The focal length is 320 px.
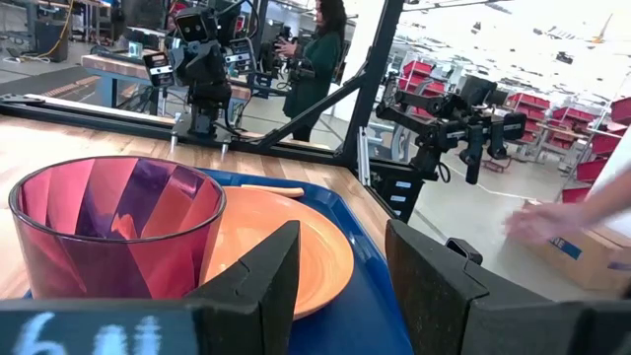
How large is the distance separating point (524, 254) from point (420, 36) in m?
3.68

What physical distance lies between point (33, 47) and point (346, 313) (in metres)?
5.95

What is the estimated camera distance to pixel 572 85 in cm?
447.9

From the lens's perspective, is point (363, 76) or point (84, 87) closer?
point (363, 76)

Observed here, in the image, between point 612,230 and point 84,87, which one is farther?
point 84,87

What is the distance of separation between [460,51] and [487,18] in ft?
1.79

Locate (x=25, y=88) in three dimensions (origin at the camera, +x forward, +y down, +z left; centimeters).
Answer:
(328.4, -95.7, 303.9)

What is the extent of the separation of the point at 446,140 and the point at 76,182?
32.19 inches

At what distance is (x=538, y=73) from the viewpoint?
463.3cm

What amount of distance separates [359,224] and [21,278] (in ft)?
1.31

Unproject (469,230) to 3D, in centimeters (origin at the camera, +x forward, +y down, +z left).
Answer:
(291.7, 45.8, -139.7)

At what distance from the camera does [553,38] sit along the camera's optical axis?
4.43m

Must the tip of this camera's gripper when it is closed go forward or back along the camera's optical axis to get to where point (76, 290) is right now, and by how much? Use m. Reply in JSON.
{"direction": "forward", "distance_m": 0.026}

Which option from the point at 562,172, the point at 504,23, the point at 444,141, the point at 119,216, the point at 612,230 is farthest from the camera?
the point at 562,172

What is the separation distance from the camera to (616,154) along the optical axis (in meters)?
2.78

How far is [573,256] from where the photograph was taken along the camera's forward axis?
8.258 ft

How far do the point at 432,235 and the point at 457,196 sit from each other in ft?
4.21

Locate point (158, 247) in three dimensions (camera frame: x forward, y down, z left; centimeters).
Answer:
(13.9, 2.9, 7.0)

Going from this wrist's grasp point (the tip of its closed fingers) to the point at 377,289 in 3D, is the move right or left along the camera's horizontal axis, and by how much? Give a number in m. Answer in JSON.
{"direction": "right", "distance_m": 0.064}

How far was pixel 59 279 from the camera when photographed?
0.441ft

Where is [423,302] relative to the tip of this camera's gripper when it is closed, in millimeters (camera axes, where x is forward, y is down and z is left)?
(-32, 11, -16)

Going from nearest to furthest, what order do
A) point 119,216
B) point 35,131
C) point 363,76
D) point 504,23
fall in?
point 119,216, point 35,131, point 363,76, point 504,23

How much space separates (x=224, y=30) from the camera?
1.918 feet

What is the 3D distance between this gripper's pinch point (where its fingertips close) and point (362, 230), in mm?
386

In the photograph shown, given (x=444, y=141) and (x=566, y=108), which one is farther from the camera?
(x=566, y=108)

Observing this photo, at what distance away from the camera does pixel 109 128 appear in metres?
0.67

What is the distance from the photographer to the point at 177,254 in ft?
0.48
